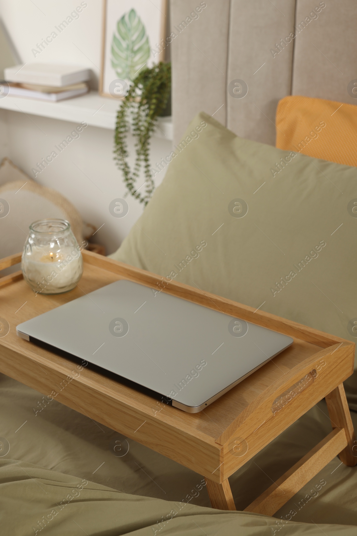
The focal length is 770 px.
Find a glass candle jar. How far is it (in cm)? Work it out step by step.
Pixel: (51, 257)
Edge pixels: (50, 219), (53, 293)
Span in pixels = √((53 − 50)² + (293 − 219)²) = 74 px
Real span ≈ 10.6 cm
Distance from the camera = focal length × real span ÷ span in pixels = 770 × 10.6 ÷ 74 = 110.3 cm
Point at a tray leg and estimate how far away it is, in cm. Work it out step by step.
Pixel: (220, 495)
Edge pixels: (207, 478), (230, 509)
Span in pixels = √((230 − 207)² + (509 − 478)²) = 39 px
Real span ≈ 4.4 cm
Distance from the camera = focal length × real span ÷ span in pixels = 770 × 4.4 ÷ 39 = 86.9 cm
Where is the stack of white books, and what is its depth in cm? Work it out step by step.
Pixel: (46, 81)
Edge pixels: (5, 79), (87, 83)
Span in pixels = √((87 − 5)² + (83 − 79)²) = 82 px
Real span ≈ 18.0 cm
Distance from the camera = focal length × real span ÷ span in pixels = 770 × 18.0 ÷ 82 = 169.0 cm
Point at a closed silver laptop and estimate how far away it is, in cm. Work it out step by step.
Pixel: (158, 342)
Edge pixels: (19, 325), (284, 349)
Span in pixels = √((284 − 19)² + (349 − 325)²) = 266 px
Real span ≈ 34.0 cm
Distance from the camera = focal length × real span ÷ span in pixels = 770 × 34.0 ÷ 266 = 98.4 cm
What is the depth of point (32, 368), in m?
0.963
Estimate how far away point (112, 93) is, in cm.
166.8
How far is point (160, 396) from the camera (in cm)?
90.4
